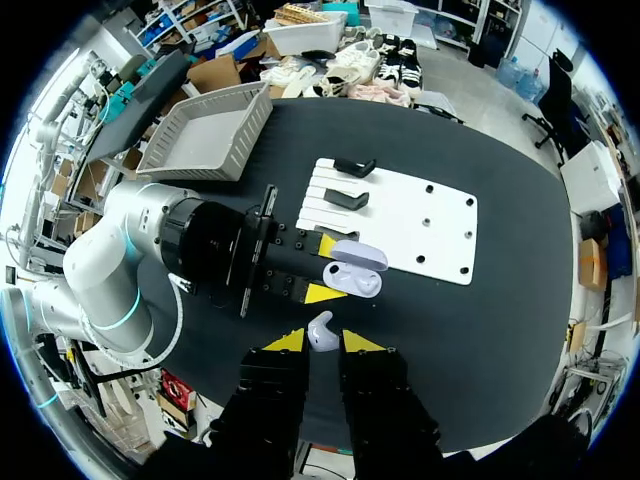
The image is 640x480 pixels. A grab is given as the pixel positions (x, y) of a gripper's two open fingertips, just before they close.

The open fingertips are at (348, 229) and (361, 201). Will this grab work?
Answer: No

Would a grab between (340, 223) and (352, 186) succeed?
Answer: Yes

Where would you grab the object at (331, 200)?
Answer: [[343, 216], [348, 192]]

